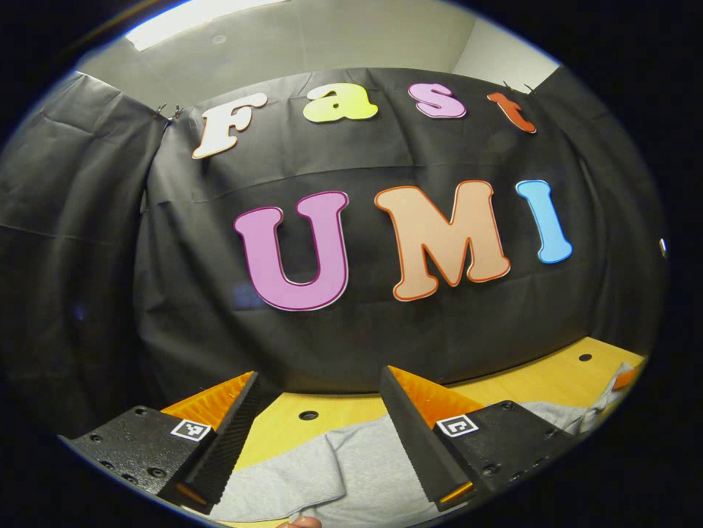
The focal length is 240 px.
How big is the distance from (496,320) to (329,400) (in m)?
0.539

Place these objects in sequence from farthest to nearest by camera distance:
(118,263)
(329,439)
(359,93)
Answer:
(359,93), (118,263), (329,439)

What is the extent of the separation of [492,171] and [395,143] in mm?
306

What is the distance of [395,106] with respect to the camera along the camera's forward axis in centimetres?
58.5

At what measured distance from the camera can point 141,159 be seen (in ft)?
1.695

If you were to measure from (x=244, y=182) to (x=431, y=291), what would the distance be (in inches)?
24.09

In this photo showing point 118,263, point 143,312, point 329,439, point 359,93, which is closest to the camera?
point 329,439

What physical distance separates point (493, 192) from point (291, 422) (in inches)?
35.18

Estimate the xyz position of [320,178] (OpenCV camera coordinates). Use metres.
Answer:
(-0.077, -0.257, 0.580)

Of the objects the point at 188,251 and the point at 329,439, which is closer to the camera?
the point at 329,439

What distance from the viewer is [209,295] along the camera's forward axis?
1.913 ft

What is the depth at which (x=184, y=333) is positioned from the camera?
559mm

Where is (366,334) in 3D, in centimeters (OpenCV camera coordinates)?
(4.2, 20.2, 56.9)

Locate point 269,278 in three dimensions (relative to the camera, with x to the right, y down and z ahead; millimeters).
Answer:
(-210, 42, 577)

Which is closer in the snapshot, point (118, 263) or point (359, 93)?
point (118, 263)

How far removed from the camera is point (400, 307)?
563mm

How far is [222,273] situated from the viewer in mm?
583

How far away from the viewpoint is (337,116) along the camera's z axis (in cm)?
59.5

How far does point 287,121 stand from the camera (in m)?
0.608

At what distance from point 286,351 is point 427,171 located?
26.47 inches

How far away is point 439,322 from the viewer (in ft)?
1.837

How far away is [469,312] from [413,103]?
0.737 m
